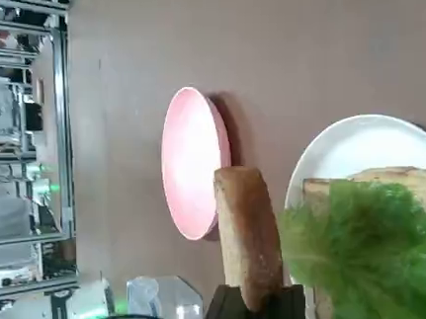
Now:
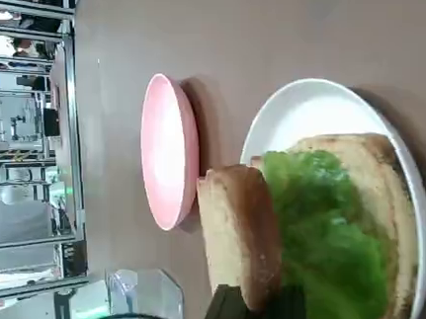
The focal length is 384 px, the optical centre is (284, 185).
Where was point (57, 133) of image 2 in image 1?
[40, 128]
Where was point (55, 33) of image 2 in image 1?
[41, 26]
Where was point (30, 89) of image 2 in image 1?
[6, 81]
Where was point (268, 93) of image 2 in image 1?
[317, 118]
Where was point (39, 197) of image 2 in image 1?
[21, 193]
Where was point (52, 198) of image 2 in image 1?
[36, 195]
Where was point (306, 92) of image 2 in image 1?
[369, 124]
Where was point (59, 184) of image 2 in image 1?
[43, 180]
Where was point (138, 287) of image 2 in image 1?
[160, 295]
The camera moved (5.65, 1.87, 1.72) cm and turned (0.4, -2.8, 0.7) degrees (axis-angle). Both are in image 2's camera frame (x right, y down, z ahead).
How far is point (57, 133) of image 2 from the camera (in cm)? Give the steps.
In image 1: (40, 128)
Lens distortion: small
With the camera's turn undone = (40, 128) rotated by (-0.4, 2.8, -0.7) degrees = (65, 135)
Shift in x = 65 - 57 = 8 px, too small to triangulate
Depth ≈ 332.0 cm
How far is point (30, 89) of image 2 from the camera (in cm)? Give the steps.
In image 1: (6, 81)
Lens distortion: small
With the camera's turn undone = (6, 81) rotated by (-0.4, 2.8, -0.7) degrees = (33, 90)
Shift in x = 33 - 30 = 3 px, too small to triangulate
Depth ≈ 424.0 cm
